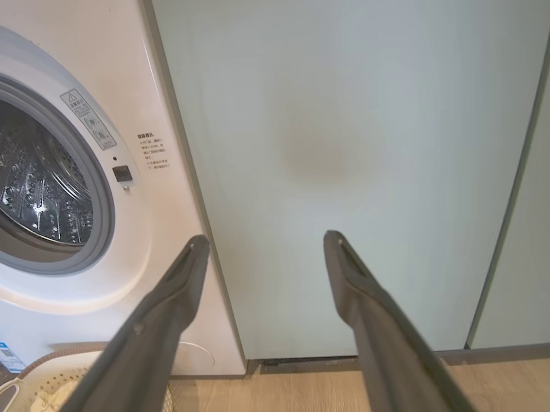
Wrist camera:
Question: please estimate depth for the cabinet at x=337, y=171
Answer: That's 357 millimetres.

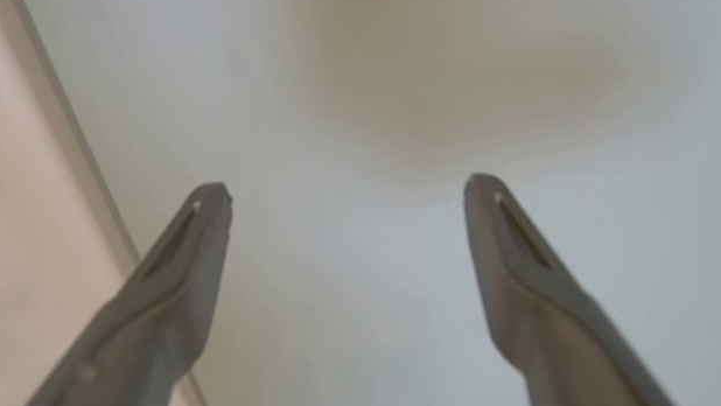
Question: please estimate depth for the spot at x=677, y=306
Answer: That's 270 millimetres.

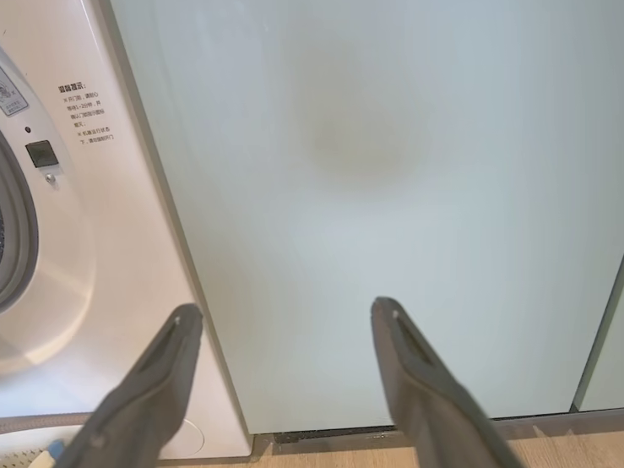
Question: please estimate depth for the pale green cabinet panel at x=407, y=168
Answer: That's 353 millimetres.

